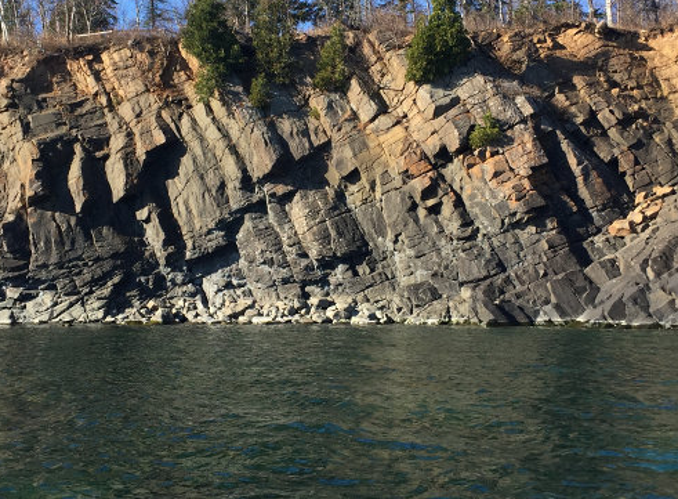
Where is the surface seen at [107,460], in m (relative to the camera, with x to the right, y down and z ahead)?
(-3.50, 3.17, 10.46)

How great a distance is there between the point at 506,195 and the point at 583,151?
17.5 ft

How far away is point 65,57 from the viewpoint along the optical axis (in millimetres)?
38056

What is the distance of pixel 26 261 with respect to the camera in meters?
32.9

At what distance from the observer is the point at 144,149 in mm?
34486

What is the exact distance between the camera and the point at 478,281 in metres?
29.9

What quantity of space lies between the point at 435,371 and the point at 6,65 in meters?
33.0

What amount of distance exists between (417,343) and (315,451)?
12.5 metres

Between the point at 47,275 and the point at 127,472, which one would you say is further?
the point at 47,275

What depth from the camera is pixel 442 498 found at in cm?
878

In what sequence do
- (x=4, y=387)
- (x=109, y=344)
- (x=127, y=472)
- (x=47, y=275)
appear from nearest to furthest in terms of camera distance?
(x=127, y=472), (x=4, y=387), (x=109, y=344), (x=47, y=275)

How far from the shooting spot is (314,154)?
114 feet

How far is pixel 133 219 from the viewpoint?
34458 millimetres

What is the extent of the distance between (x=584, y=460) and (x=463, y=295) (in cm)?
1988

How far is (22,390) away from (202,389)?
13.5 ft

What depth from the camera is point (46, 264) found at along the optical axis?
32.8m

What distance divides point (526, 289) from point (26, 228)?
2402cm

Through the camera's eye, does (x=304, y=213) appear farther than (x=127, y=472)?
Yes

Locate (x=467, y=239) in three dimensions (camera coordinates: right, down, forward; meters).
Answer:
(5.83, -0.47, 31.09)

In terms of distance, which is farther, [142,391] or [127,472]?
[142,391]

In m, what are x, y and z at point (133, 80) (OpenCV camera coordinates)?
(-11.35, -9.30, 36.78)

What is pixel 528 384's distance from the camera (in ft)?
50.7

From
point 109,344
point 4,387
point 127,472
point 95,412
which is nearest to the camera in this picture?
point 127,472
